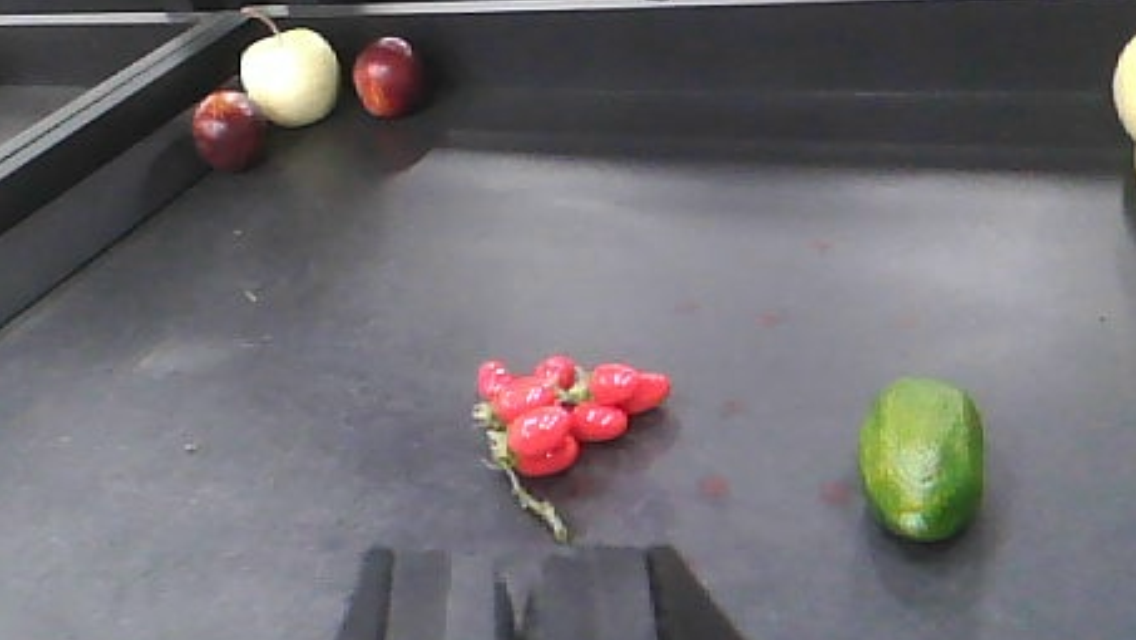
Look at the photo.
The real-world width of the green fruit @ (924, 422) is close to 1.8 inches.
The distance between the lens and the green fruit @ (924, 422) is 20.2 inches.
